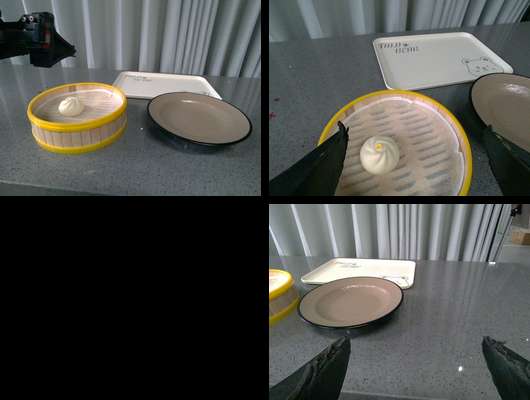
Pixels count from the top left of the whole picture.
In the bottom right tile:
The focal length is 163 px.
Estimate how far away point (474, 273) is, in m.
0.636
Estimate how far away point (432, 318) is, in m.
0.376
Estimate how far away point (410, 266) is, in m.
0.691
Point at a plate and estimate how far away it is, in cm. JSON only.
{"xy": [351, 302], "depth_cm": 39.4}
